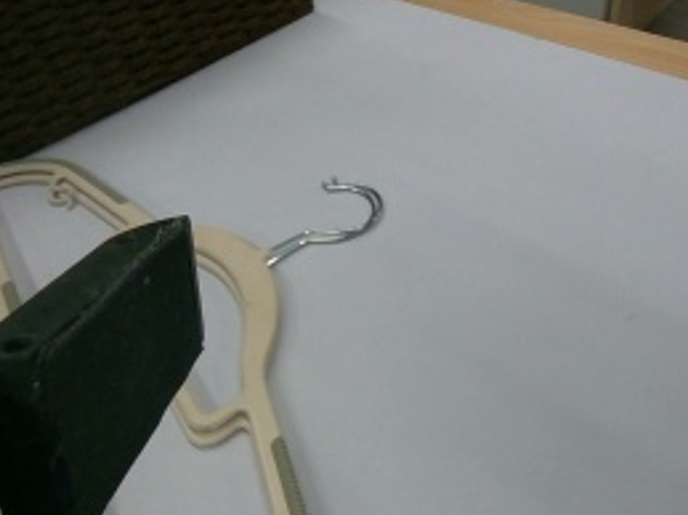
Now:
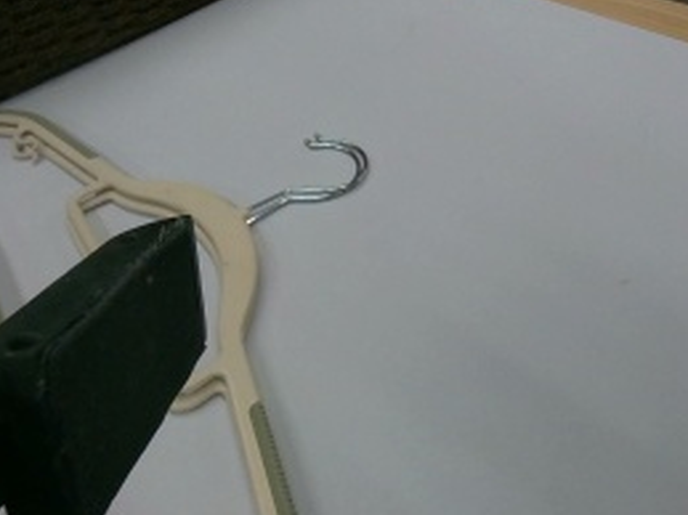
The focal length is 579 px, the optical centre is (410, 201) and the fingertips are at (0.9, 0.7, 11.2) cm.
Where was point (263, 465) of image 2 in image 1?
[284, 496]
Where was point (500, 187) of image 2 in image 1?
[510, 225]
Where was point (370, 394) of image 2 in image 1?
[386, 427]
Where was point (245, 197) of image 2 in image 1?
[267, 239]
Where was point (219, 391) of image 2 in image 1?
[242, 426]
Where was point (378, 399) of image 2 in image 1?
[394, 432]
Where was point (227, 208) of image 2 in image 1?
[249, 250]
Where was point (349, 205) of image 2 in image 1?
[366, 246]
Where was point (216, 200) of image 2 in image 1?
[239, 242]
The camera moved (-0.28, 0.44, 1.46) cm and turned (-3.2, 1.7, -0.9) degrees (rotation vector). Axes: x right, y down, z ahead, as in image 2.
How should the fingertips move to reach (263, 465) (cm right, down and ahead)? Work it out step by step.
In image 1: (284, 496)
Lens distortion: small
Without the rotation = (284, 496) rotated by (3.2, -1.7, 0.9) degrees = (265, 456)
Shift in y = 456 - 465 = -9 px, too small to triangulate
Estimated depth ~ 21.4 cm
Right of the camera = (x - centre x) * depth / focal length = (263 - 410) * 21.4 / 579 = -5.4 cm
Down from the camera = (y - centre y) * depth / focal length = (465 - 201) * 21.4 / 579 = 9.8 cm
Offset = (right, down, depth) - fingertips = (-5.4, 9.8, 21.4) - (0.9, 0.7, 11.2) = (-6.3, 9.1, 10.2) cm
Between the fingers? no
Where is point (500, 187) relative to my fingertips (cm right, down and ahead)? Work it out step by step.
In image 1: (510, 225)
Lens distortion: small
Without the rotation = (510, 225) rotated by (3.2, -1.7, 0.9) degrees = (492, 194)
Shift in x = 492 - 500 = -8 px, too small to triangulate
Estimated depth ~ 31.7 cm
Right of the camera = (x - centre x) * depth / focal length = (500 - 410) * 31.7 / 579 = 4.9 cm
Down from the camera = (y - centre y) * depth / focal length = (187 - 201) * 31.7 / 579 = -0.8 cm
Offset = (right, down, depth) - fingertips = (4.9, -0.8, 31.7) - (0.9, 0.7, 11.2) = (4.0, -1.5, 20.5) cm
Between the fingers? no
